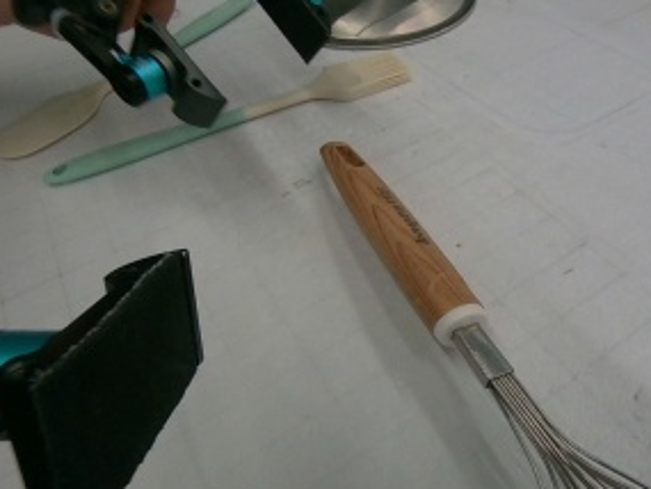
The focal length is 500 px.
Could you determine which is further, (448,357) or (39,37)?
(39,37)

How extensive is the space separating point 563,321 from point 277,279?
112 millimetres

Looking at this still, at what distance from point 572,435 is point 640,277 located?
7.2 centimetres

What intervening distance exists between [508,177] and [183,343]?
0.611ft

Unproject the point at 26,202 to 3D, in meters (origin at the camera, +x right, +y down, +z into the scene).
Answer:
(-0.148, -0.021, 0.264)

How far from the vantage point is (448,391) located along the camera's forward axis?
16.3 cm

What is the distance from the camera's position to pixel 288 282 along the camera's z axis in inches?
8.06

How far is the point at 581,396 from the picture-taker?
154 mm

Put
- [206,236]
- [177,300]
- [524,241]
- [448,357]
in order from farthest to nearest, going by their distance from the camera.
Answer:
[206,236] → [524,241] → [448,357] → [177,300]

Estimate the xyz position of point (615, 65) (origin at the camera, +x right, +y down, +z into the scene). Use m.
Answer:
(0.170, -0.106, 0.274)

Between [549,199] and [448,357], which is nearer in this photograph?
[448,357]

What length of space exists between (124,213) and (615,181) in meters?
0.230

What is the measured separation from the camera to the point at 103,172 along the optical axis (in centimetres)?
26.8

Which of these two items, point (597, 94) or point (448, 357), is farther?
point (597, 94)

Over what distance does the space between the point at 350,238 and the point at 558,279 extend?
0.086m

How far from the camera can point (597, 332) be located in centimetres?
16.7

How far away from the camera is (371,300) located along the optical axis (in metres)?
0.192

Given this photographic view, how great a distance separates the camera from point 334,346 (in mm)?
182

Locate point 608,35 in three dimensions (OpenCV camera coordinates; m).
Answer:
(0.179, -0.133, 0.296)

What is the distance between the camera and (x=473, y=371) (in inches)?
5.89

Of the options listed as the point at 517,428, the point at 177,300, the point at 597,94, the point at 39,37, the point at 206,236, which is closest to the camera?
the point at 177,300

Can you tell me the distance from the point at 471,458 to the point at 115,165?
0.221m

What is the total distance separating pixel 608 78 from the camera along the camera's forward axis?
0.872ft
